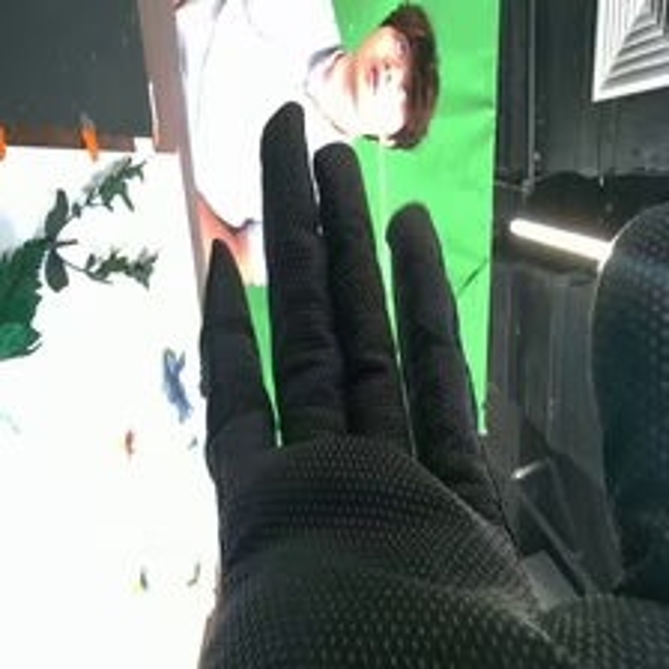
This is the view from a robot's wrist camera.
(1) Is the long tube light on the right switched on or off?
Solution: Switched on
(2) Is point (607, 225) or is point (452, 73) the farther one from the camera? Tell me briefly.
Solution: Point (607, 225) is further away.
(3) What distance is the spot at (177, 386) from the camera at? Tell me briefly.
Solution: Its depth is about 32.8 cm.
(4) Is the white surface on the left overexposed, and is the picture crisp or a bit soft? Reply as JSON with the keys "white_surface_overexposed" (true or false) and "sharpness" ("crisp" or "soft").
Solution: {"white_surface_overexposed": true, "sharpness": "soft"}
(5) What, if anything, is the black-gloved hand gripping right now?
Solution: It isn't gripping anything that can be seen.
